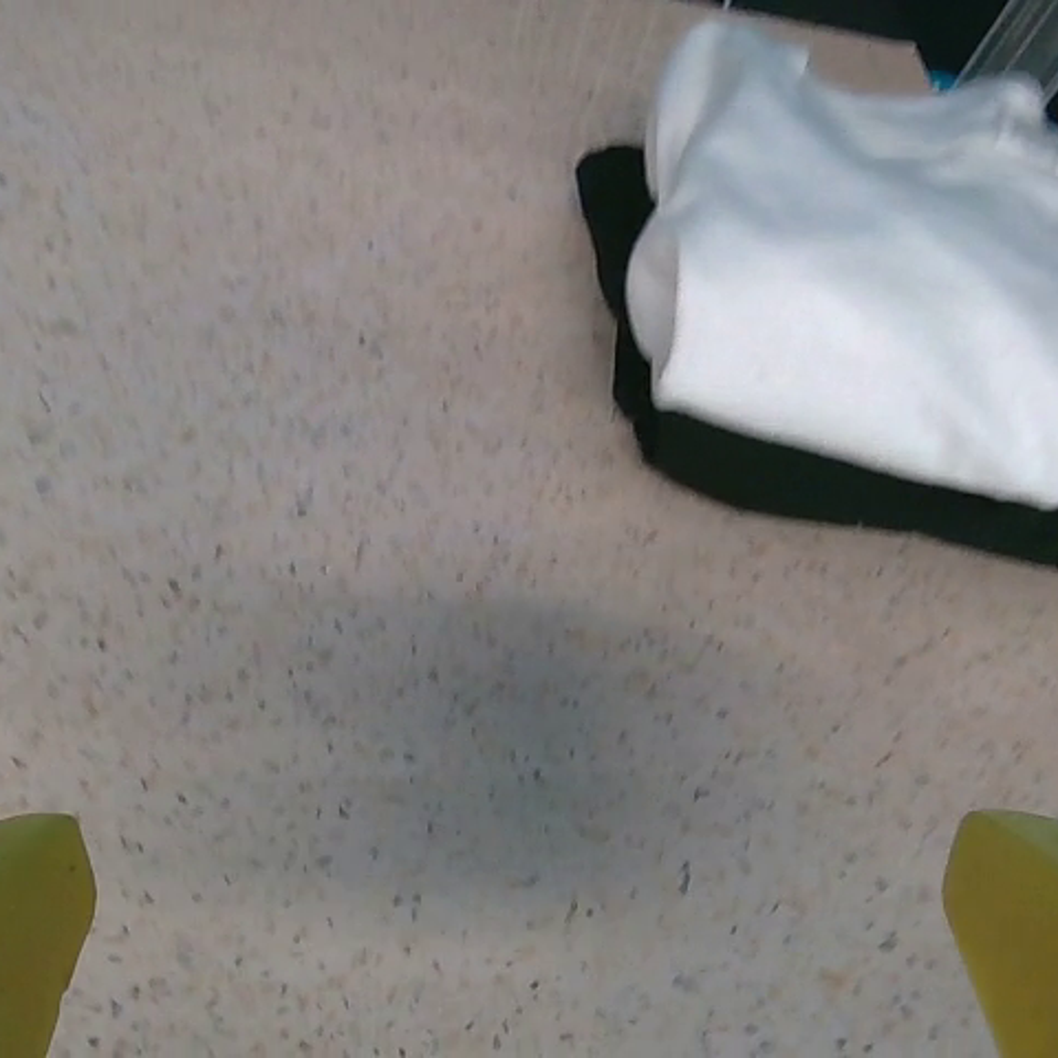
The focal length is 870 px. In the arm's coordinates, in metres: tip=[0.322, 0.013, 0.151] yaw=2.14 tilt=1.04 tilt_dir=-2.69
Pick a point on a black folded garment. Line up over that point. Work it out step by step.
Black folded garment: at (787, 492)
Spot straight below the gripper: (402, 982)
Offset right in the image ≈ 0.102 m
Offset up in the image ≈ 0.127 m
Image right, in the arm's axes = (cos(yaw), sin(yaw)) = (cos(2.14), sin(2.14)) = (-0.539, 0.842)
Image up, in the arm's axes = (-sin(yaw), cos(yaw)) = (-0.842, -0.539)
Move = offset right × image right + offset up × image up = 0.102 × (-0.539, 0.842) + 0.127 × (-0.842, -0.539) = (-0.162, 0.017) m
Target = tip + move = (0.322, 0.013) + (-0.162, 0.017) = (0.160, 0.030) m
Distance to move = √((-0.162)² + 0.017²) = 0.163 m
Lined up already (within 0.02 m)? 0.163 ≥ 0.02, so no
